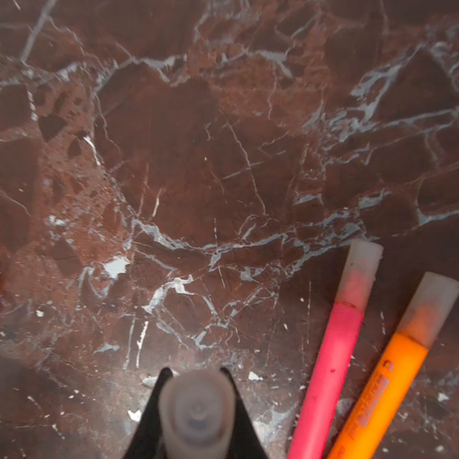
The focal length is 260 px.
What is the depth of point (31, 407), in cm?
20.6
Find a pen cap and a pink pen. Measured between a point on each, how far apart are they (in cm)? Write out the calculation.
Pen cap: pixel (436, 293), depth ≈ 13.4 cm
Pink pen: pixel (365, 252), depth ≈ 14.4 cm
Difference in the image plane ≈ 3.6 cm
Depth difference = 14.4 − 13.4 = 1.0 cm
Total distance = √(difference in the image plane² + depth difference²) = √(3.6² + 1.0²) = 3.7 cm
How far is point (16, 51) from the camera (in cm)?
24.1
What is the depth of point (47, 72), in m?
0.229
